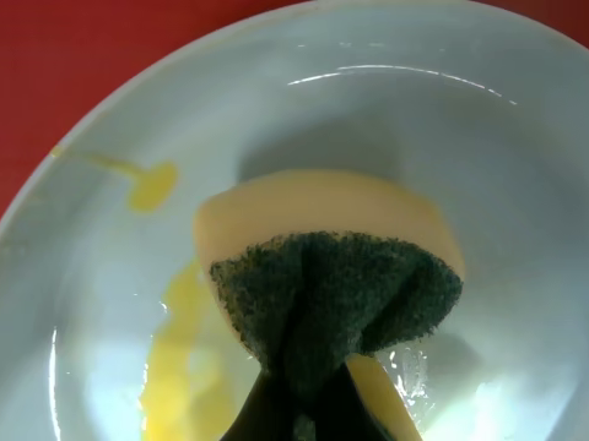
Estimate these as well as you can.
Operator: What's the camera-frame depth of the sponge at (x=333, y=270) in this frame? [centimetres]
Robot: 8.3 centimetres
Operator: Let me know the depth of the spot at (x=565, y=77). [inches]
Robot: 3.5 inches
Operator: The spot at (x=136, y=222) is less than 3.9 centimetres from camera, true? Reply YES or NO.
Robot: NO
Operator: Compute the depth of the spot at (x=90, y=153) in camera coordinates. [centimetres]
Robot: 8.7 centimetres
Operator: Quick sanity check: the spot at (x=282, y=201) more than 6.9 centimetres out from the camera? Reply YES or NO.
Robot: YES
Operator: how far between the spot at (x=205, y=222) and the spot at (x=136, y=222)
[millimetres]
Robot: 16 millimetres
